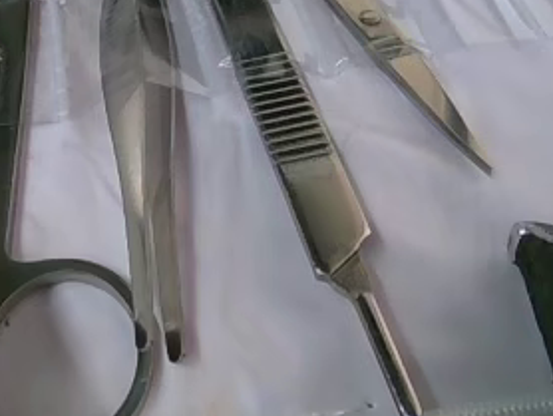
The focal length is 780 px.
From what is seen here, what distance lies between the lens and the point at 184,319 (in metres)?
0.10

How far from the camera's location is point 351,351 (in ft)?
0.33

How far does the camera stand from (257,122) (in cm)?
12.1

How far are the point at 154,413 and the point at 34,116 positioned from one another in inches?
2.10

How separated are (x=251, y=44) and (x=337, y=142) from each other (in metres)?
0.03

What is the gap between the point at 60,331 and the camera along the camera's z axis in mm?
99

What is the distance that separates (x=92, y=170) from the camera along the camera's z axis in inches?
4.55

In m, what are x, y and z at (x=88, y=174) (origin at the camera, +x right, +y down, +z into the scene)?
(-0.028, -0.005, 0.115)

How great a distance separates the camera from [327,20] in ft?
0.46

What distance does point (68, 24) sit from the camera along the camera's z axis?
136mm

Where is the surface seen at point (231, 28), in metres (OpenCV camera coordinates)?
(-0.008, -0.031, 0.135)

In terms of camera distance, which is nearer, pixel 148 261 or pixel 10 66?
pixel 148 261

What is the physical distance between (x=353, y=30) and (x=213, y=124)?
32 millimetres

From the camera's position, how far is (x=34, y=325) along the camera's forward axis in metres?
0.10

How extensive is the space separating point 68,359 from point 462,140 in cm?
6.6

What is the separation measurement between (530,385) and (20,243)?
0.224 ft

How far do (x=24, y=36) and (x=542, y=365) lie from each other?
95mm

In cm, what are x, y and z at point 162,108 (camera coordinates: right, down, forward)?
(-1.8, -1.6, 12.2)

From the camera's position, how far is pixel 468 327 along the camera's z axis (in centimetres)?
10.4

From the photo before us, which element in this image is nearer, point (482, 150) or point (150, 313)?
point (150, 313)
